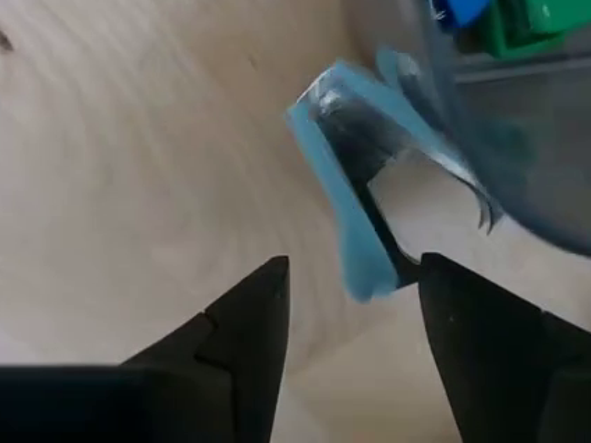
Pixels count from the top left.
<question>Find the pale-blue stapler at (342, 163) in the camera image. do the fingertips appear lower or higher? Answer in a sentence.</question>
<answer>In the camera image, the fingertips appear lower than the pale-blue stapler at (342, 163).</answer>
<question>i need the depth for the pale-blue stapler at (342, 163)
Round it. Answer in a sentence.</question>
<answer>The estimated depth of the pale-blue stapler at (342, 163) from the camera is 0.12 m.</answer>
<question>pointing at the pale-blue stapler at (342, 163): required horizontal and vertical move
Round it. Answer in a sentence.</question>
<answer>To aim the arm at the pale-blue stapler at (342, 163), jog it 0.00 m to the left and 0.02 m up.</answer>
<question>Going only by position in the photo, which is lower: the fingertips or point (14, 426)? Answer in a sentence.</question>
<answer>Point (14, 426) is lower in the photo.</answer>
